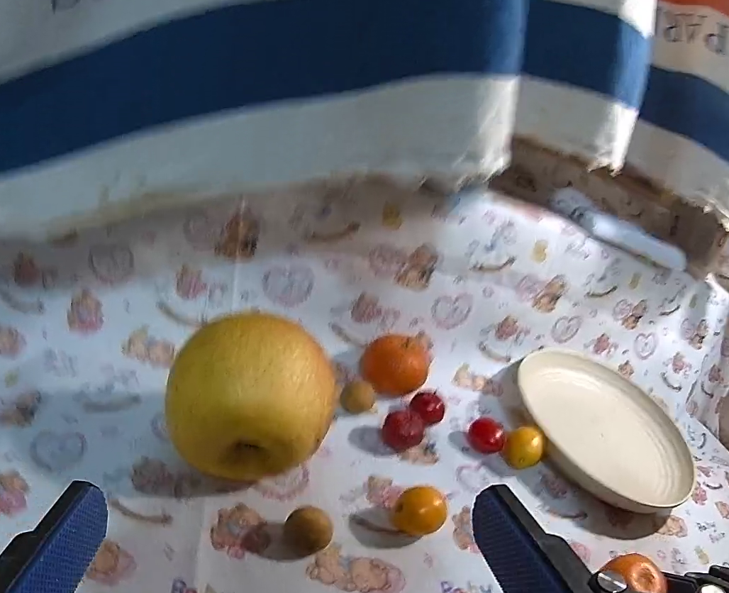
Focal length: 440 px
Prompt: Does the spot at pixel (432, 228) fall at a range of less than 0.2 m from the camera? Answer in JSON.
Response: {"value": false}

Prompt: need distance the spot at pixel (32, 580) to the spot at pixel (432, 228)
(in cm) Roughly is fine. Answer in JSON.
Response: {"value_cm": 31}

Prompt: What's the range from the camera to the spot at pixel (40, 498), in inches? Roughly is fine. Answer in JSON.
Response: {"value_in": 6}

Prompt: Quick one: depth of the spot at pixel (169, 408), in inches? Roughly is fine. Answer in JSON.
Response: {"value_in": 7}

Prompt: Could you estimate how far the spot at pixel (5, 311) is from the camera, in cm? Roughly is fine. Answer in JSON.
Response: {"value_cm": 25}

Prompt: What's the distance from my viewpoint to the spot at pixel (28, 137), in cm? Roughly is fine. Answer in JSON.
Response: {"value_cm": 18}

